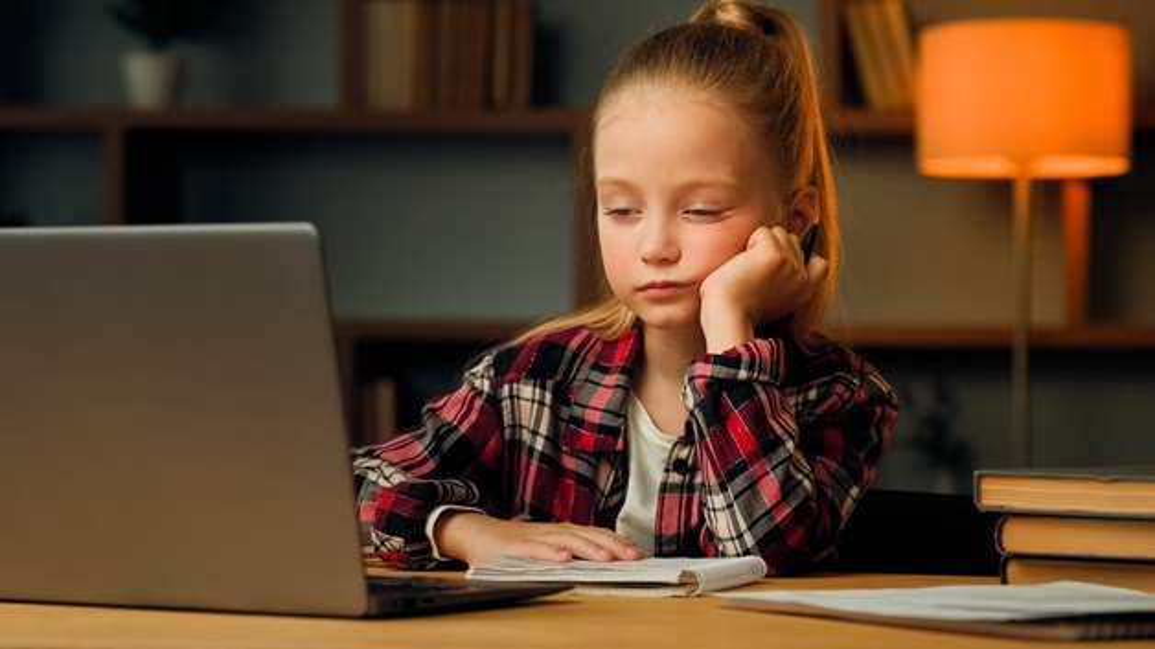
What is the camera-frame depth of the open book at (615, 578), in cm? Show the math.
Opposite edges: (466, 576), (766, 576)
Physical span parallel to the image plane ≈ 18.8 cm
Span in pixels = 766 - 466 = 300 px
Focal length ≈ 2830 px
Distance from the camera = focal length · physical span / span in pixels = 2830 · 18.8 / 300 = 177.3 cm
